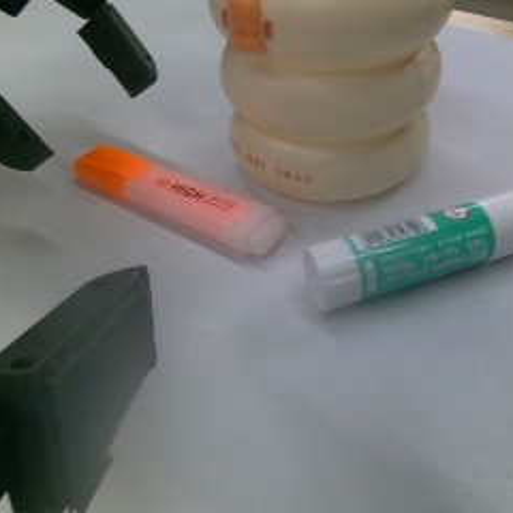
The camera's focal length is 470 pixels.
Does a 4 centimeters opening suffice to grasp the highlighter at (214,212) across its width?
Yes
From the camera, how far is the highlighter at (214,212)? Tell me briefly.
From where the picture was taken, the highlighter at (214,212) is about 20.1 centimeters away.
